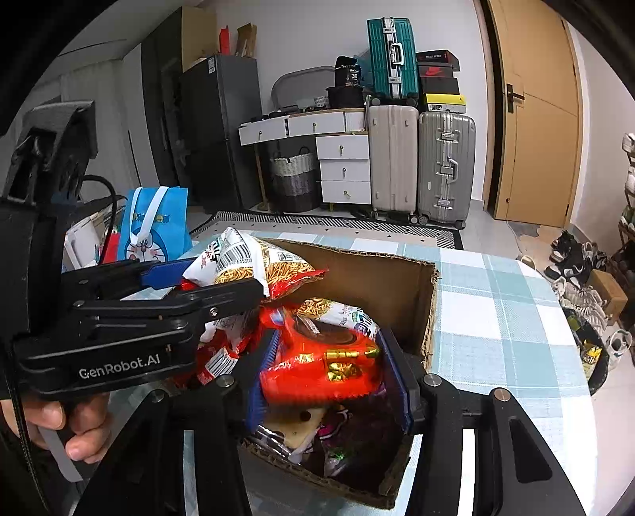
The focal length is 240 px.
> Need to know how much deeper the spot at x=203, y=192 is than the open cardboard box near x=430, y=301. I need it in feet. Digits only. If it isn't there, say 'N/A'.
7.1
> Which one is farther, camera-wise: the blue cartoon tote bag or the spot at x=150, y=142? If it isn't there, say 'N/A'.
spot at x=150, y=142
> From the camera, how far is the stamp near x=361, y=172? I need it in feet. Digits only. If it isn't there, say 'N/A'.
N/A
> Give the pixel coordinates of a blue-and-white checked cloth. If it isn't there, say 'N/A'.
x=495, y=317
